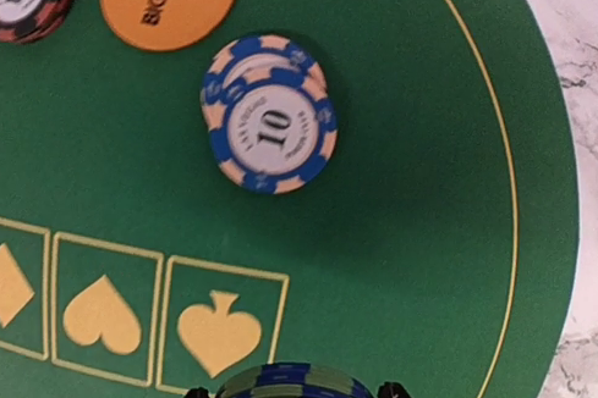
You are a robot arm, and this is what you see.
- the blue-striped chip located at (270, 120) width (real): 4.0 centimeters
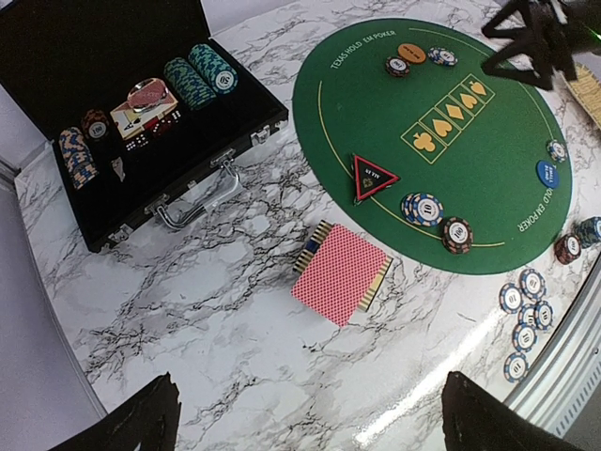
- the red-backed card deck width (real): 8.8 centimeters
